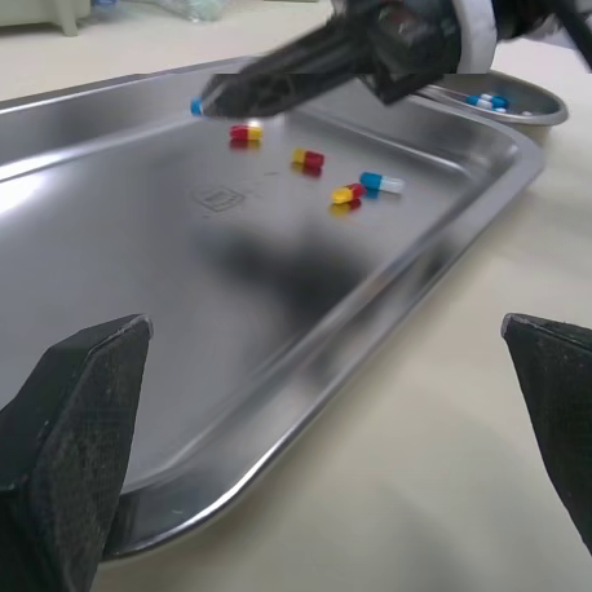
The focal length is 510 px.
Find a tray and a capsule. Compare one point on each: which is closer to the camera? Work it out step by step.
Tray: at (182, 222), depth ≈ 22.3 cm
Capsule: at (371, 181), depth ≈ 26.4 cm
Compare the depths: 22.3 < 26.4
Answer: tray
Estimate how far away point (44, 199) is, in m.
0.224
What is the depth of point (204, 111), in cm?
21.0
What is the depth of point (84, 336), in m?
0.084
